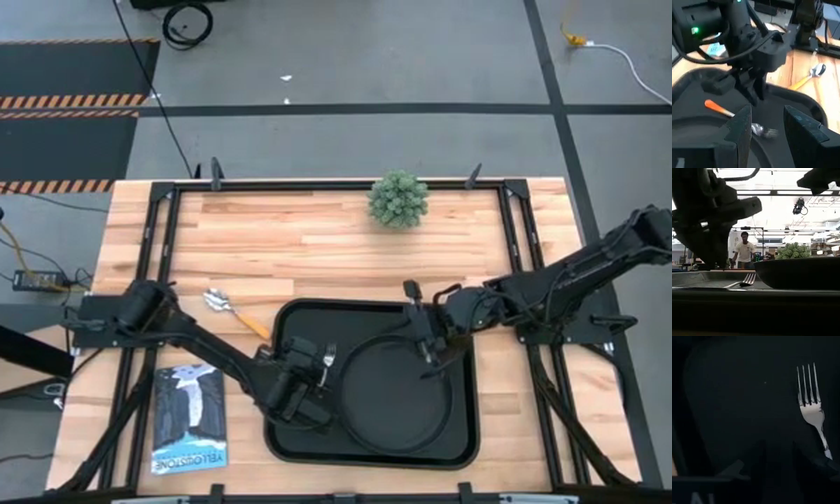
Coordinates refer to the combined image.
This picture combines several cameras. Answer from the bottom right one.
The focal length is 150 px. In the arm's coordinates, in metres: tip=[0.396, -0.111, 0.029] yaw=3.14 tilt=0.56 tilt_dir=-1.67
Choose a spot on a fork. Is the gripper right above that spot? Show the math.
Fork: pixel (809, 396)
Going straight down, the gripper lands at: (779, 448)
Gap right in the image ~ 0.026 m
Gap up in the image ~ 0.043 m
Image right, in the arm's axes = (cos(yaw), sin(yaw)) = (cos(3.14), sin(3.14)) = (-1.000, 0.002)
Image up, in the arm's axes = (-sin(yaw), cos(yaw)) = (-0.002, -1.000)
Move = gap right * image right + gap up * image up = 0.026 * (-1.000, 0.002) + 0.043 * (-0.002, -1.000) = (-0.026, -0.043) m
New position = tip + move = (0.396, -0.111) + (-0.026, -0.043) = (0.370, -0.154) m
Distance to move = sqrt((-0.026)**2 + (-0.043)**2) = 0.050 m
Lined up (within 0.02 m)? 0.050 >= 0.02, so no
